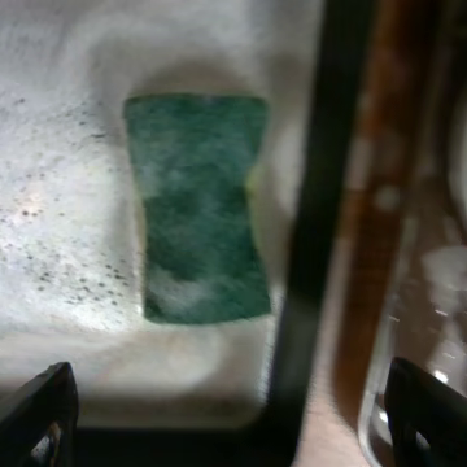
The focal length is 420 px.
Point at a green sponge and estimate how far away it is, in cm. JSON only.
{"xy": [195, 131], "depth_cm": 15.4}
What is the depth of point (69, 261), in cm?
18.8
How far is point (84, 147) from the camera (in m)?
0.18
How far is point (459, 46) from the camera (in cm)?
19.2
